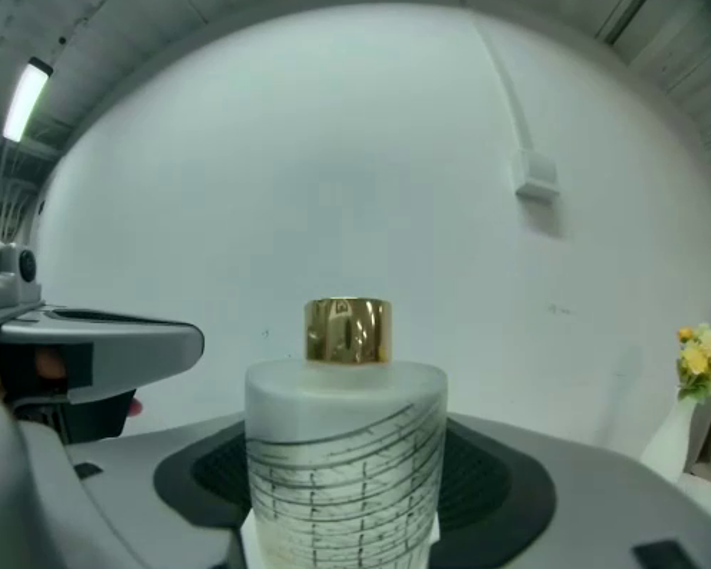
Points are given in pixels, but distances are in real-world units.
- Based on this photo, what's the distance between the spot at (272,255) and the spot at (259,359)?
- 21.7 centimetres
- Compute the depth of the spot at (259,359) in camera coordinates.
- Close to 40.4 centimetres.
- What distance is the spot at (414,176) from the camera at?
- About 39.5 centimetres from the camera.
- Camera-to-spot at (408,339) range?
- 37.3 centimetres, roughly.
- I'd like to know the distance between the spot at (289,239) and the spot at (534,409).
- The distance is about 61.1 centimetres.
